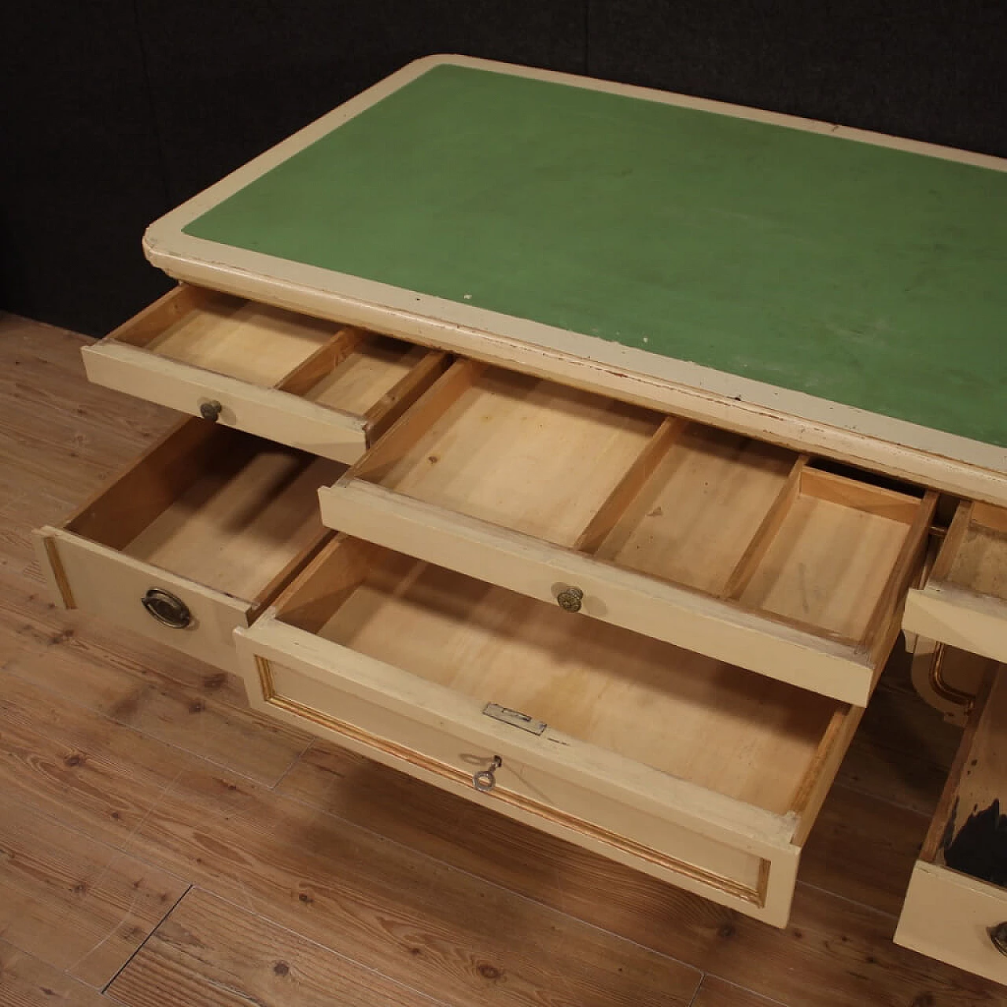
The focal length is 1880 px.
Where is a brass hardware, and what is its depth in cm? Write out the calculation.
Location: (514, 718)
Endpoints: (484, 707), (545, 728)
Apparent span = √((545 - 484)² + (728 - 707)²) = 65 px
True span ≈ 6.1 cm
Depth = focal length · true span / apparent span = 1880 · 6.1 / 65 = 176.4 cm
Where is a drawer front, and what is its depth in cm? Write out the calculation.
Location: (553, 672)
Endpoints: (266, 617), (815, 813)
Apparent span = √((815 - 266)² + (813 - 617)²) = 583 px
True span ≈ 58.4 cm
Depth = focal length · true span / apparent span = 1880 · 58.4 / 583 = 188.3 cm
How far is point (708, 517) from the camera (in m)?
1.929
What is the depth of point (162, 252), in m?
2.039
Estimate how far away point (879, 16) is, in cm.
213.4
